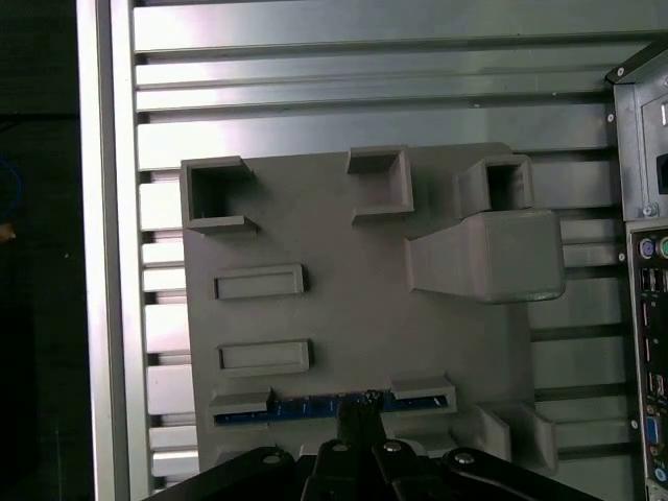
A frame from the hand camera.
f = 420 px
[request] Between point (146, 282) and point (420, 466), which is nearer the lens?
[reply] Point (420, 466)
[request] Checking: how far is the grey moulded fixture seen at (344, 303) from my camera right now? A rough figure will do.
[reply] Approx. 0.26m
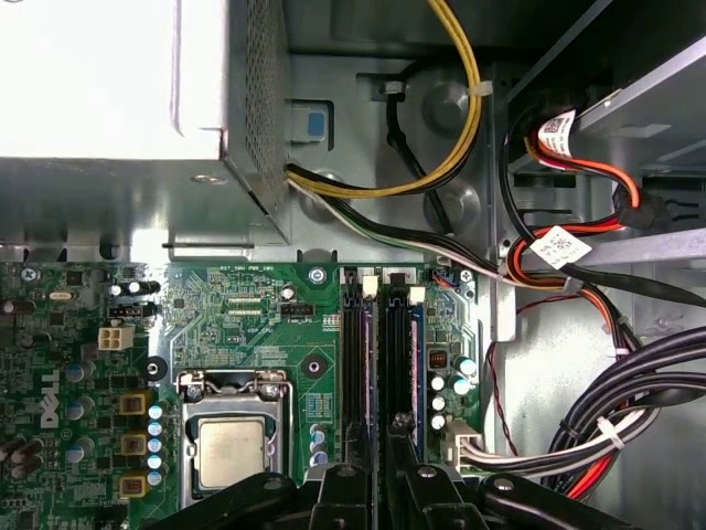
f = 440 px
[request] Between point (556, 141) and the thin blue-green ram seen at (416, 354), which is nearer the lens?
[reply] Point (556, 141)
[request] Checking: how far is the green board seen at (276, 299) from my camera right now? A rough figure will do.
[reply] Approx. 0.21m
